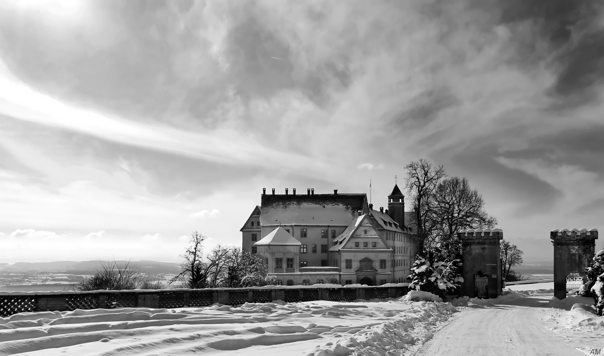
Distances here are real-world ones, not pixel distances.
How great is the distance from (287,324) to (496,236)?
27.0 meters

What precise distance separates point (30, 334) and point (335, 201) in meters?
63.8

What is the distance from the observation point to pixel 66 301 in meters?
16.7

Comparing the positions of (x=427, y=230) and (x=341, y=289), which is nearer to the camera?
(x=341, y=289)

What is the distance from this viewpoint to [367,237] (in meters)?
59.8

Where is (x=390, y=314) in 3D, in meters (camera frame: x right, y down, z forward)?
(3.94, 6.10, 19.59)

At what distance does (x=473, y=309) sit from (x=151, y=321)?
21.2 metres

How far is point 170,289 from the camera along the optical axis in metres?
19.2

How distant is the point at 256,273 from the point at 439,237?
2101cm

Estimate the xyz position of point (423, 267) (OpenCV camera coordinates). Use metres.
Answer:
(8.61, 6.36, 31.19)

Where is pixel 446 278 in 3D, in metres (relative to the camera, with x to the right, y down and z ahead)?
(10.65, 7.39, 32.41)

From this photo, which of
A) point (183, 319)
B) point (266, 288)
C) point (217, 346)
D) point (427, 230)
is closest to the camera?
point (217, 346)

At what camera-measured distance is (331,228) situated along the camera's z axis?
68625 mm

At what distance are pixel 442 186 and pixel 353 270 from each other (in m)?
16.9

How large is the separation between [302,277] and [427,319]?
125 ft

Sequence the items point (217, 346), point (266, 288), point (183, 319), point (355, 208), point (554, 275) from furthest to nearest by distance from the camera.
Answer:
point (355, 208)
point (554, 275)
point (266, 288)
point (183, 319)
point (217, 346)

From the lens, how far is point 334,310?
762 inches

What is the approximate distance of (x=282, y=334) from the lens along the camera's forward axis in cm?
1277

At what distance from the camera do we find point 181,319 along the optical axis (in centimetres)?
1405

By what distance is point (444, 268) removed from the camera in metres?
32.1

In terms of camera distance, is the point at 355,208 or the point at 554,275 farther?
the point at 355,208

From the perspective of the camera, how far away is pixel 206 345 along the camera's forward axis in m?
10.5

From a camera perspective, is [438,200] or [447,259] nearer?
[447,259]
